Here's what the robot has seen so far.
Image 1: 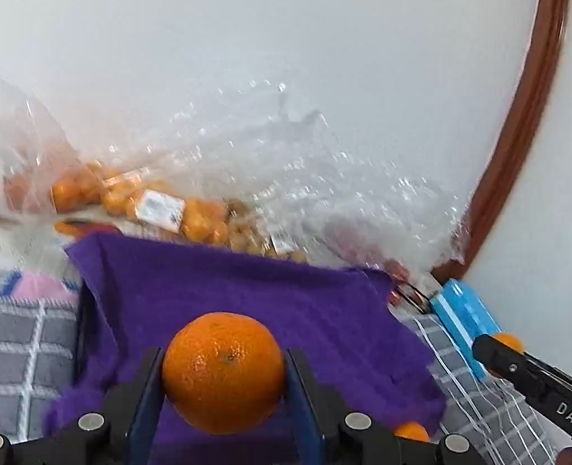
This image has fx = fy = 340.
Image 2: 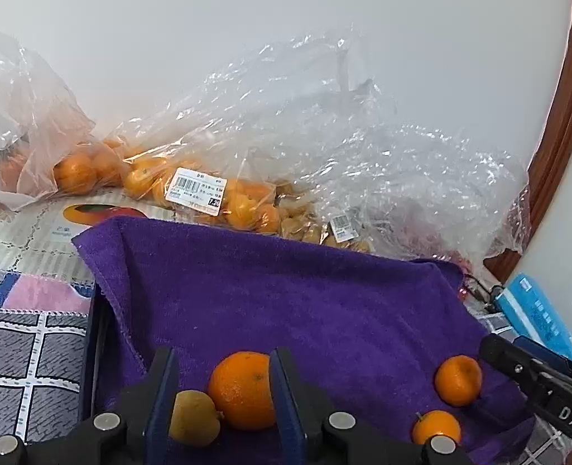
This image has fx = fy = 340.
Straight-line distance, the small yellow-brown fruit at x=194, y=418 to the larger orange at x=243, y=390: 27 mm.
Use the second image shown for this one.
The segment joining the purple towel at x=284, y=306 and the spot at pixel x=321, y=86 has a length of 229 mm.
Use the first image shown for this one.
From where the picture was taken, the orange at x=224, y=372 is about 93 mm away.
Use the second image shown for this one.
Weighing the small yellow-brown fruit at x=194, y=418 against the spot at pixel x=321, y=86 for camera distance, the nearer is the small yellow-brown fruit at x=194, y=418.
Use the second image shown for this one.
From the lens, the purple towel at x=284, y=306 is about 260 mm away.
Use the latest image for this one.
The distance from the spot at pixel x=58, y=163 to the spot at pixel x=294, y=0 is 322 mm.
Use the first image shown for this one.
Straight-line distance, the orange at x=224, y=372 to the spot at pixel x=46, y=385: 162 mm.
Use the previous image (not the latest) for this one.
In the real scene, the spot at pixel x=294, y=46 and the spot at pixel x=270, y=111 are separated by 136 mm, point to point.
